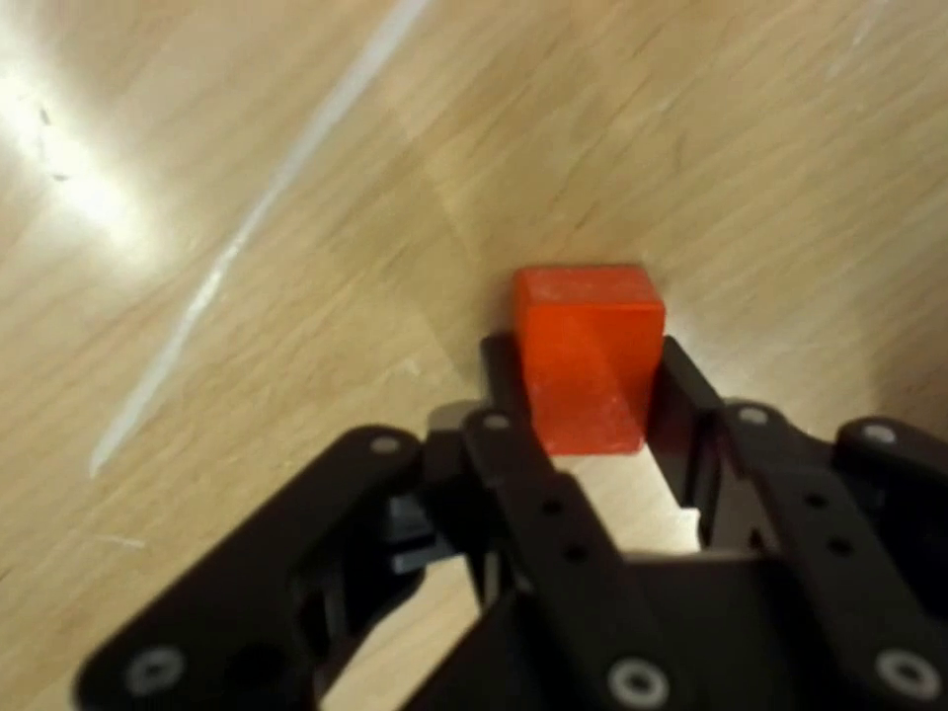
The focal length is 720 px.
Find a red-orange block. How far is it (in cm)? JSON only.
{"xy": [589, 370], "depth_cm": 14.6}
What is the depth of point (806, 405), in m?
0.178
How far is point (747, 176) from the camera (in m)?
0.150
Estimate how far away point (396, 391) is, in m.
0.171
